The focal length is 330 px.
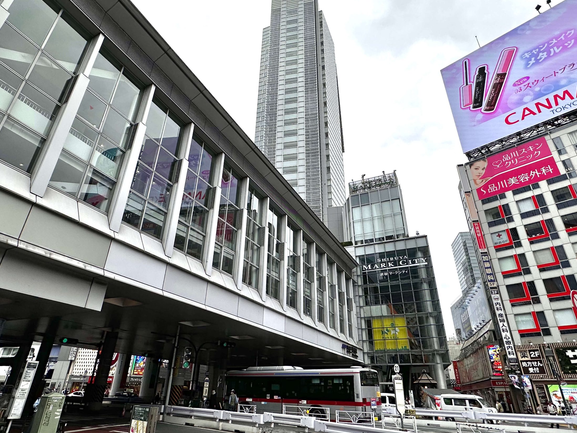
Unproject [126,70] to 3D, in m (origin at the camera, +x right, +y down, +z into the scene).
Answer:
(-7.77, -6.98, 15.39)

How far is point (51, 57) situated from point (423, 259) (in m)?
45.4

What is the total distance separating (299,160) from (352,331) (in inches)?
1704

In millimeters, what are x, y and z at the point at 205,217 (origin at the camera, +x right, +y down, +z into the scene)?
(-4843, 68, 18969)

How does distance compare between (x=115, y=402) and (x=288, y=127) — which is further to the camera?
(x=288, y=127)

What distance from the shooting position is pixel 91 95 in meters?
13.5

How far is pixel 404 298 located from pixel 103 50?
4287 cm

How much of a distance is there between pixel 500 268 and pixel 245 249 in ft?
117

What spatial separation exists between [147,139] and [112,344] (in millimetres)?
18774

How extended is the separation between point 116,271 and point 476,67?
58.6 metres

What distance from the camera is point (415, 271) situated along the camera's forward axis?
45753 mm

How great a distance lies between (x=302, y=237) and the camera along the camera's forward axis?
32479mm

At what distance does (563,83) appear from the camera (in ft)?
143

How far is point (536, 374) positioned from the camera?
116ft

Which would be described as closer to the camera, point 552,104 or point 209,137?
point 209,137

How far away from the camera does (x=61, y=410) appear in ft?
31.4

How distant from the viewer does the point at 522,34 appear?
48.1 meters

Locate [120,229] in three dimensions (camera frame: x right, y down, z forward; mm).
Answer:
(-6824, 517, 13212)

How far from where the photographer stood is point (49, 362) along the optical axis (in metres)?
42.9

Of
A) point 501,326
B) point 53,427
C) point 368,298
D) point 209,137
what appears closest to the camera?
point 53,427

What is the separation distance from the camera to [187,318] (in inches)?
744

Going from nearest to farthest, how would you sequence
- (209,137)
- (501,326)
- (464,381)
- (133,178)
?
(133,178) < (209,137) < (501,326) < (464,381)
